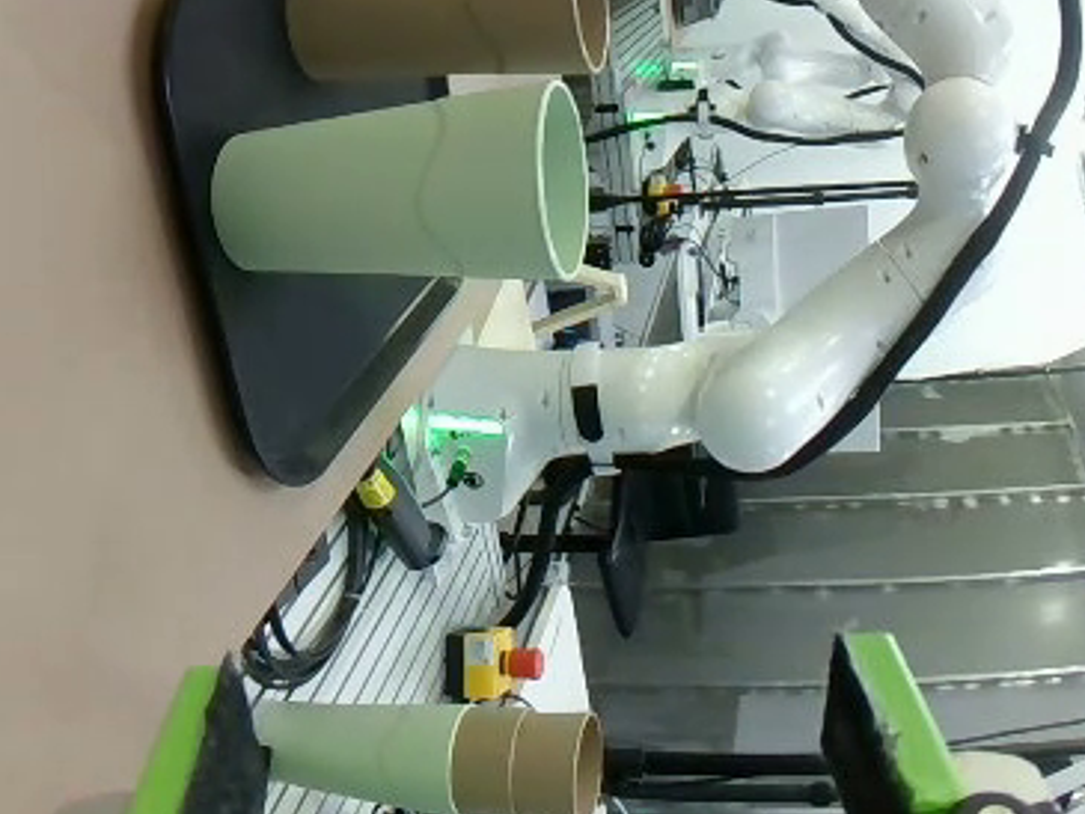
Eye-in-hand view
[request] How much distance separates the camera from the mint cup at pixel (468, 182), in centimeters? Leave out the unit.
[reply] 41.6
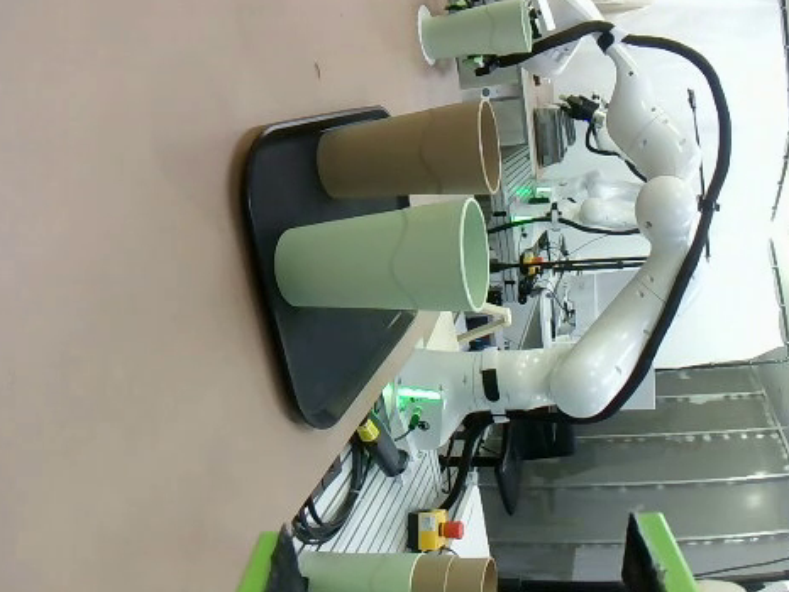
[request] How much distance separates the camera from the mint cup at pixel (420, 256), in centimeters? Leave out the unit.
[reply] 41.6
